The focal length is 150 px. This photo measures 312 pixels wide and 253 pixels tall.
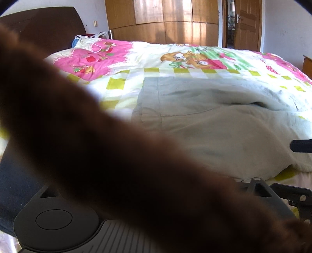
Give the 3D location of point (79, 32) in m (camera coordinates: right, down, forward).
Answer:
(-0.691, -0.907, 0.915)

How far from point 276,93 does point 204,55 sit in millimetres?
495

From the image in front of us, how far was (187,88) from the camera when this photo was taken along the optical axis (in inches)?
15.30

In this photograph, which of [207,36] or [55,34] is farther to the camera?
[207,36]

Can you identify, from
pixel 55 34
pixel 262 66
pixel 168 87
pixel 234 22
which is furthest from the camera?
pixel 234 22

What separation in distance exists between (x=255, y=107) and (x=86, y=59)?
0.757 metres

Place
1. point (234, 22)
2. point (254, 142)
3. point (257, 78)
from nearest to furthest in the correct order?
point (254, 142) < point (257, 78) < point (234, 22)

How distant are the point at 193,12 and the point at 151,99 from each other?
6.938ft

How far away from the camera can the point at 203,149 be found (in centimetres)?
22.9

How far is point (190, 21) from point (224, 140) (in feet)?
7.245

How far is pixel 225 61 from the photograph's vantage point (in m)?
0.598

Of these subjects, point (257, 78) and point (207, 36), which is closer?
point (257, 78)

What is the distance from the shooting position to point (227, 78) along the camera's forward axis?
446 mm

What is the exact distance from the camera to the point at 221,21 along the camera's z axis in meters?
1.888

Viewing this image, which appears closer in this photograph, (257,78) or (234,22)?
(257,78)

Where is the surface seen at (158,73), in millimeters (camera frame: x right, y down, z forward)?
(5, -222, 497)

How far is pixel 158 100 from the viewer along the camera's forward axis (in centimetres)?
35.7

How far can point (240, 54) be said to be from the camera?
2.537ft

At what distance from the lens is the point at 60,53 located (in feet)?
1.748

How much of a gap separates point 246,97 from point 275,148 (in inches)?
5.94

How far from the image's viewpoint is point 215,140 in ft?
0.786

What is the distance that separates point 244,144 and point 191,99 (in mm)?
172

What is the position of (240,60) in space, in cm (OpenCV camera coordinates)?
(46.2, -41.4, 64.1)
